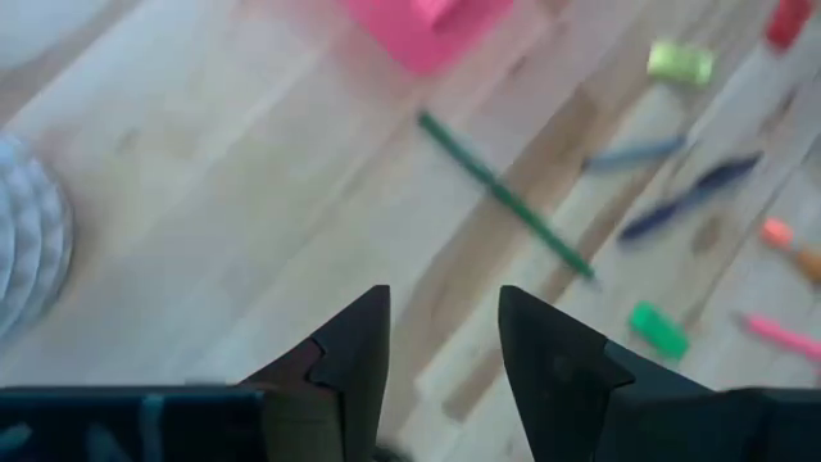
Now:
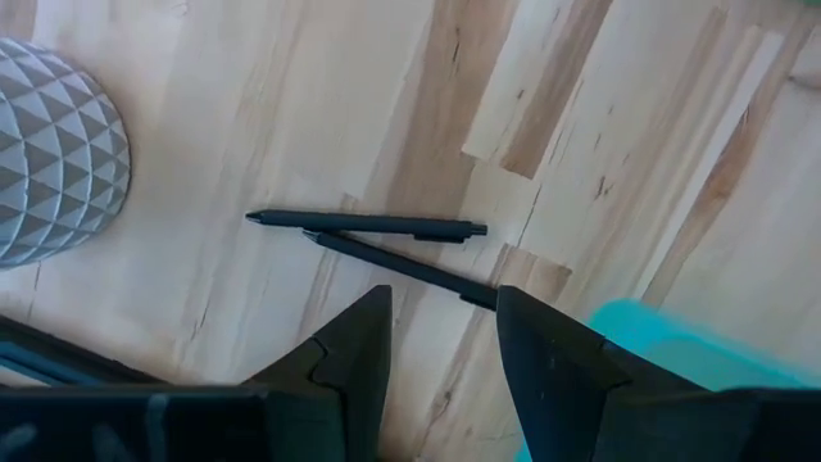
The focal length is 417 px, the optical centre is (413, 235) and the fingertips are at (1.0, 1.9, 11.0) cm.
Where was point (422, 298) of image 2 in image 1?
out of view
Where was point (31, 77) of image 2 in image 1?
[2, 164]
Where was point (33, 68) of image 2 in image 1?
[7, 157]
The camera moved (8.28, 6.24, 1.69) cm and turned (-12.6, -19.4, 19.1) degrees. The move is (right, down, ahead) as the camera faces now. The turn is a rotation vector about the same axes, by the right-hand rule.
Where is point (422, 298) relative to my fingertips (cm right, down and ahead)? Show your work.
Match in image 1: out of view, so can't triangulate
Depth ≈ 26.0 cm
Right of the camera = (x - centre x) * depth / focal length = (422 - 413) * 26.0 / 417 = 0.6 cm
Down from the camera = (y - centre y) * depth / focal length = (298 - 235) * 26.0 / 417 = 3.9 cm
From the fingertips = (right, down, depth) - fingertips = (0.6, 3.9, 26.0) - (1.0, 1.9, 11.0) = (-0.4, 2.0, 15.0) cm
Is that point where the fingertips would close? no
